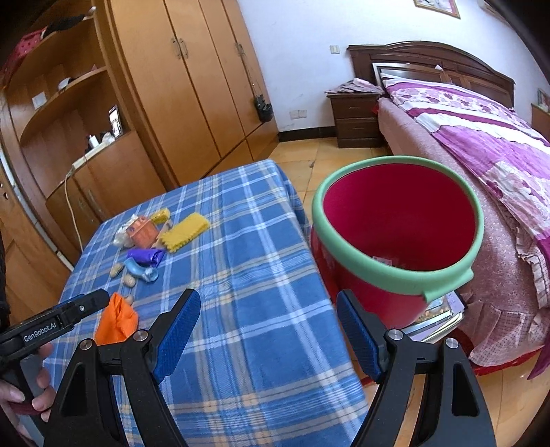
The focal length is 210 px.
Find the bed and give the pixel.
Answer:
(481, 138)

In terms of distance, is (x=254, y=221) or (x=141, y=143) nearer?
(x=254, y=221)

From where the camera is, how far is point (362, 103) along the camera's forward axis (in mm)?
1411

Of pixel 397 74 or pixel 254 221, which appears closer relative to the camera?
pixel 254 221

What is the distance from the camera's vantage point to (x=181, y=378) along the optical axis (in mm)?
161

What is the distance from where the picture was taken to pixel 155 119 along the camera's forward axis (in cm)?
73.2

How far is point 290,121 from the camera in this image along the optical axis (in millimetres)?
2049

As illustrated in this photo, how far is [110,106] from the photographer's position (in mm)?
622

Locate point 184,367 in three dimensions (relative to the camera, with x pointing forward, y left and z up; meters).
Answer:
(0.171, 0.087, -0.133)

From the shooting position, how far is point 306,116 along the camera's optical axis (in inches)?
77.07

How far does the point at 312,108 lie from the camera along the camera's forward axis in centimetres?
187.3

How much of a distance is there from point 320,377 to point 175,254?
0.267 metres

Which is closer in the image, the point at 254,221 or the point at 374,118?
the point at 254,221

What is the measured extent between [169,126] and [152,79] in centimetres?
26.1

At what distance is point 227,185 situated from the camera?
17.27 inches

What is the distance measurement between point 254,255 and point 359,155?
1676mm

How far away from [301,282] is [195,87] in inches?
47.76

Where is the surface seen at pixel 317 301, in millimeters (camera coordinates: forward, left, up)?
(197, -46, -64)
